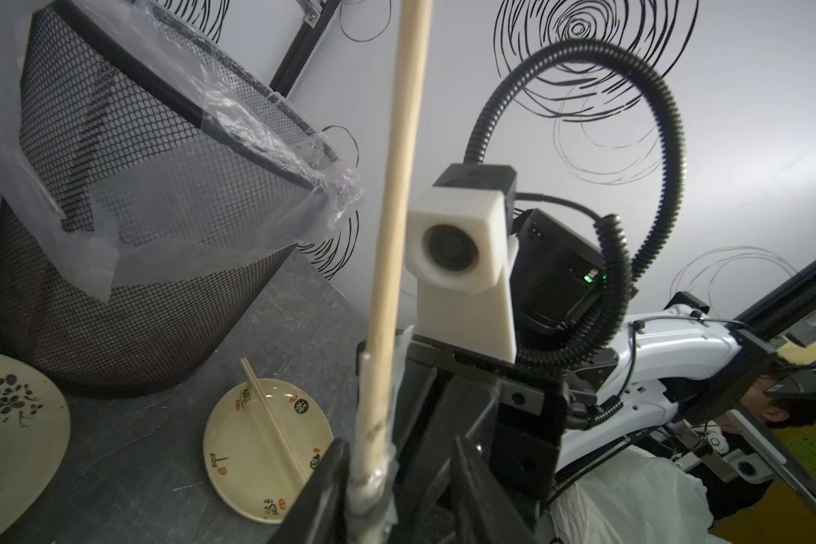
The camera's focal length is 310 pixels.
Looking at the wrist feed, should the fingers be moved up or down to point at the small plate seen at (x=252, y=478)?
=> down
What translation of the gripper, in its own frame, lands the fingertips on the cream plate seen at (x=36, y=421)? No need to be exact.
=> 0.28 metres left, 0.11 metres down and 0.10 metres forward
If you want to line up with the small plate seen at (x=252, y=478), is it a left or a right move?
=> left
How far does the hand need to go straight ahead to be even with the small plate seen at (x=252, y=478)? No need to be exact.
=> 0.13 metres
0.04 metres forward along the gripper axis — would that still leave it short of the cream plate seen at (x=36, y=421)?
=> yes
